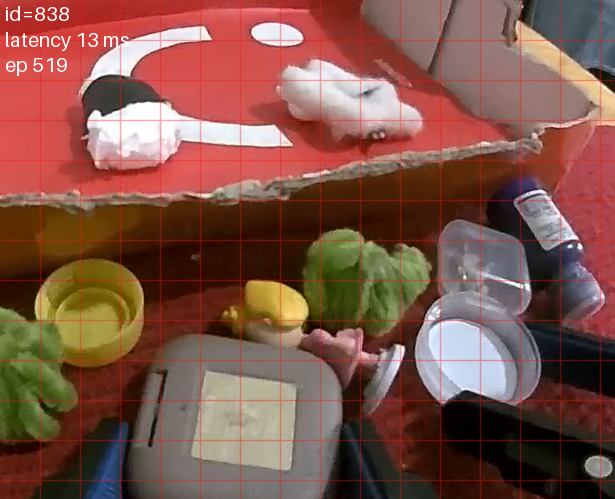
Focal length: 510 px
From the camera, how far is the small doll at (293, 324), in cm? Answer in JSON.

{"value_cm": 13.1}

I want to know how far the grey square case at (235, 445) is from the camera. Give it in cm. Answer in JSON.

{"value_cm": 10.3}

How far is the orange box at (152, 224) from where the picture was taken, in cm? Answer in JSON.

{"value_cm": 13.2}

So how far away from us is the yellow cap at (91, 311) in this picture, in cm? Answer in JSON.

{"value_cm": 13.5}

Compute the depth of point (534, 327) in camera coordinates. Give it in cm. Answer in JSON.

{"value_cm": 15.4}

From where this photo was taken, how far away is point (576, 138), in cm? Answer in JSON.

{"value_cm": 19.1}

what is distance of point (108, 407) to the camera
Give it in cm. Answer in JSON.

{"value_cm": 12.0}

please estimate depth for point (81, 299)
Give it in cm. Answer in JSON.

{"value_cm": 13.6}

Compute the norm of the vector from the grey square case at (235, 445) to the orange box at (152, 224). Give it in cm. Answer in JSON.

{"value_cm": 6.3}

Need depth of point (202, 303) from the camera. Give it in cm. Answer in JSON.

{"value_cm": 15.0}

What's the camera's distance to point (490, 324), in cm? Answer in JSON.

{"value_cm": 15.7}

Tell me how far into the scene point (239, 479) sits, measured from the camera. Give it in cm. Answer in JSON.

{"value_cm": 9.8}

